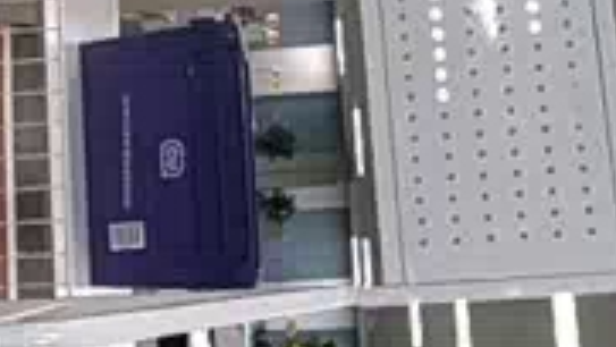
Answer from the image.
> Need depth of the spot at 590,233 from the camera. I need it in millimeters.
595 millimeters
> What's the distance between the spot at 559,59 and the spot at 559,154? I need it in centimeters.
7.5 centimeters
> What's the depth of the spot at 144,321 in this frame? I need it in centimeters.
36.2 centimeters
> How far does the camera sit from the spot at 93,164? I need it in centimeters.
143.5 centimeters
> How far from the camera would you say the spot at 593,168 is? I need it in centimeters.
59.9 centimeters
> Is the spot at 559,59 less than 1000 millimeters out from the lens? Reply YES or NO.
YES
